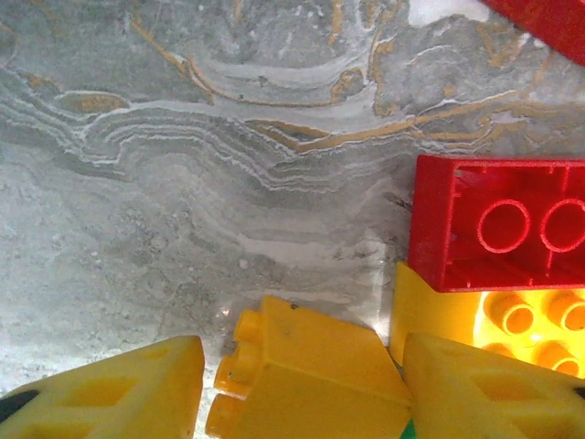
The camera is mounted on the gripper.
Operator: What distance separates the spot at (402, 219) from the spot at (255, 422) in centimeters? A rough figure will do. Just the number.
Robot: 7
Operator: What's the camera depth reading for the spot at (477, 14) in centimeters? A rough figure will do. Just the number.
Robot: 9
Operator: what is the distance from camera to the spot at (216, 355) minus the distance to the spot at (255, 422)
(Unit: centimeters) A rough figure will do. Just the number.
Robot: 3
Operator: Which of the two, the spot at (402, 219) or the spot at (393, 421), is further from the camera?
Robot: spot at (402, 219)
Operator: How far does the spot at (401, 385) lie from the point of view of this shot in centimeters? A rough figure will do. Just the number.
Robot: 9
